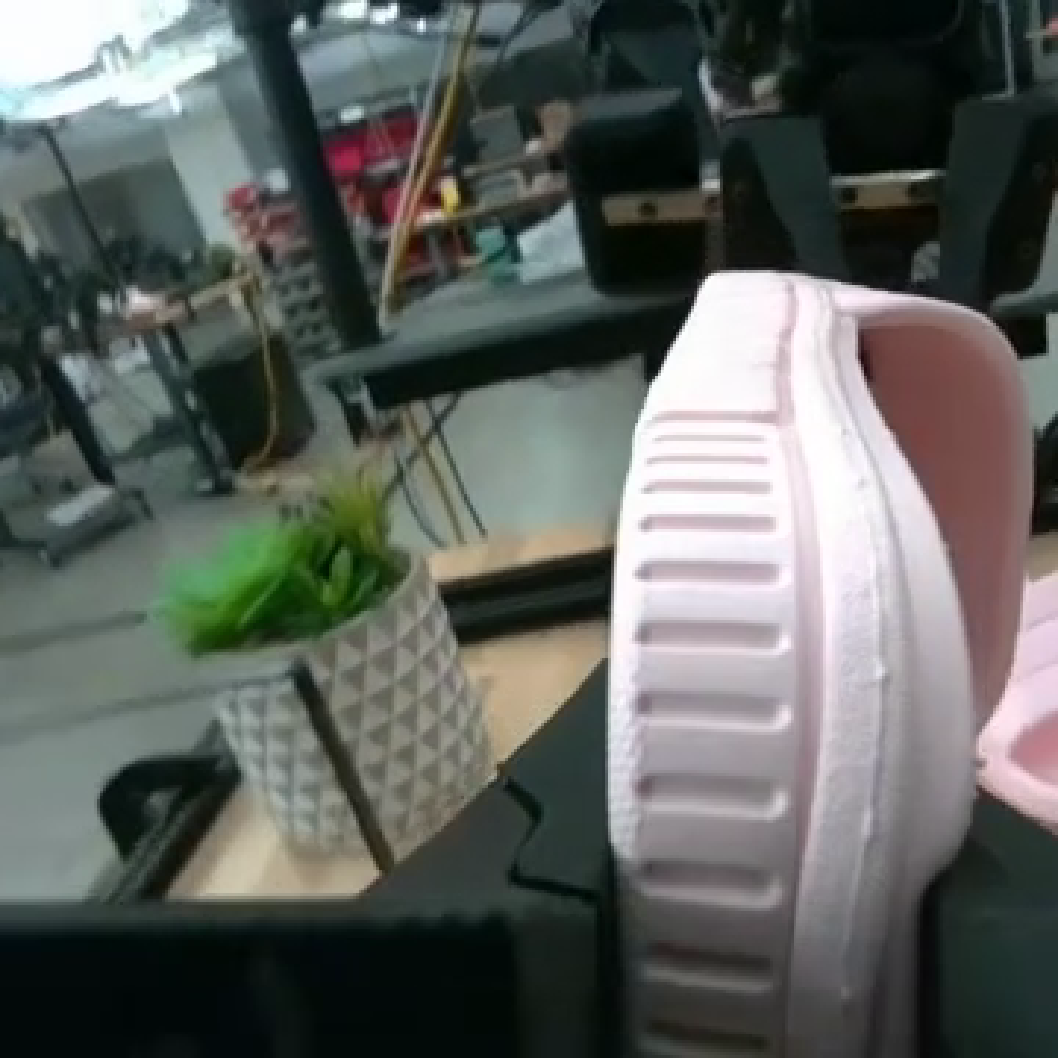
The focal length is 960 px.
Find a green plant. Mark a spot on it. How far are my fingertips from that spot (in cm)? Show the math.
Where the fingertips would meet: pixel (702, 705), depth ≈ 11.0 cm
Green plant: pixel (301, 571), depth ≈ 47.9 cm
Ahead = object depth - fingertip depth = 47.9 - 11.0 = 36.9 cm
Right of the fingertips ≈ -16.8 cm
Down from the fingertips ≈ -0.2 cm
Distance = √(ahead² + right² + down²) = √(36.9² + (-16.8)² + (-0.2)²) = 40.5 cm
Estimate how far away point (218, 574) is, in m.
0.483
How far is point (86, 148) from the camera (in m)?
4.155
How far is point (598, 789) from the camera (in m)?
0.073
